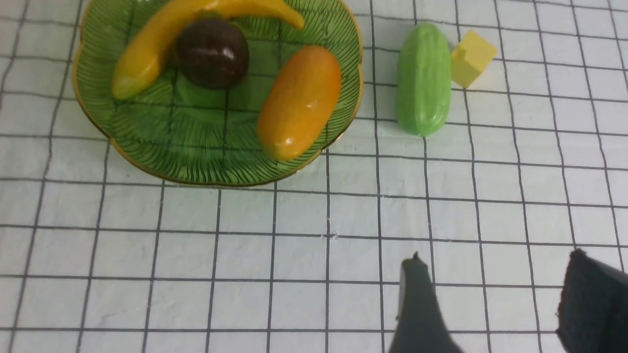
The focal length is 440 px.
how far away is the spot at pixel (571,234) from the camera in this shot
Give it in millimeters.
434 mm.
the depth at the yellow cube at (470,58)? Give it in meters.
0.441 m.
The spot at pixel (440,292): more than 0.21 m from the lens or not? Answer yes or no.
Yes.
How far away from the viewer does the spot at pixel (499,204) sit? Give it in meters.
0.434 m.
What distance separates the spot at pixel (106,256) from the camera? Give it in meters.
0.370 m.
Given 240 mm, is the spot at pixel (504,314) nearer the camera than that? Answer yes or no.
No.
